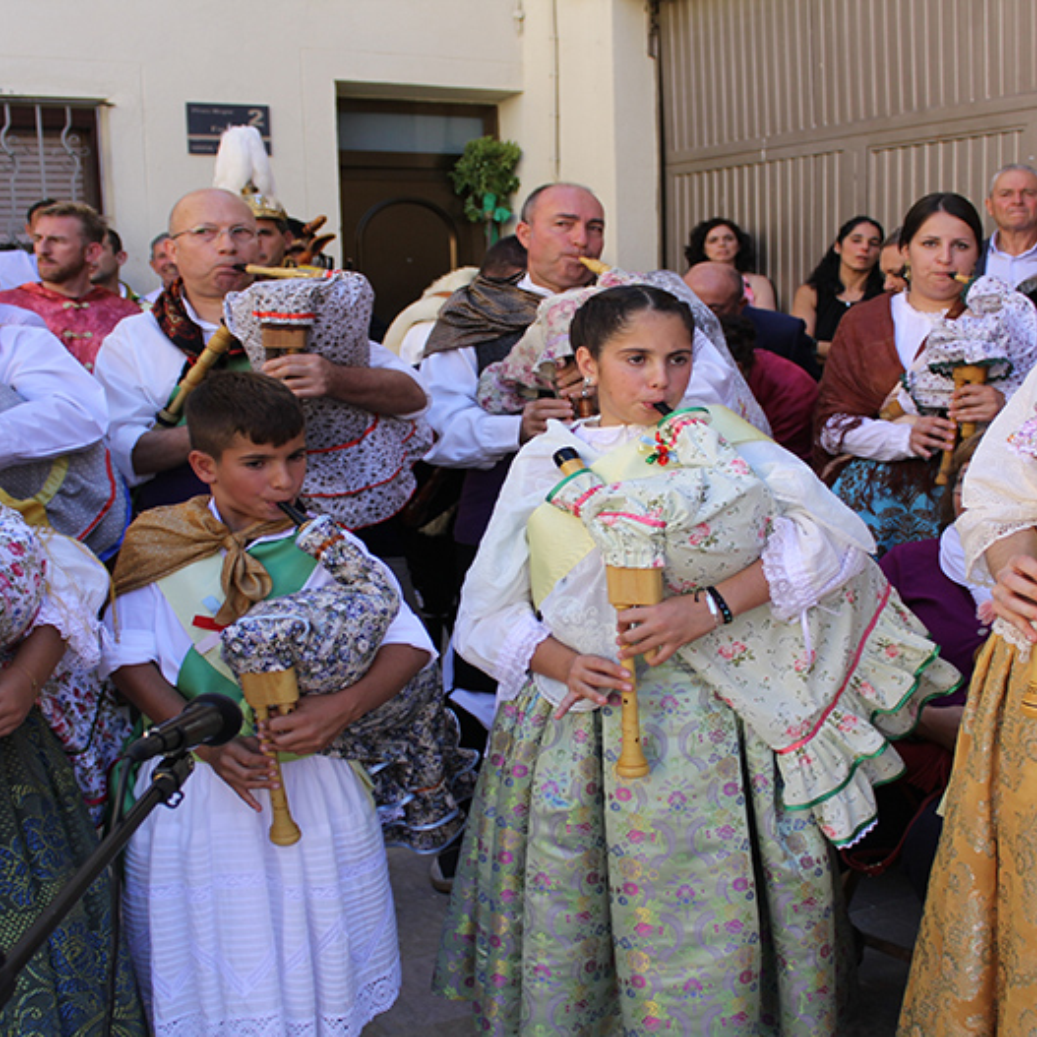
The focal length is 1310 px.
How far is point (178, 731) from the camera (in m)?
1.668
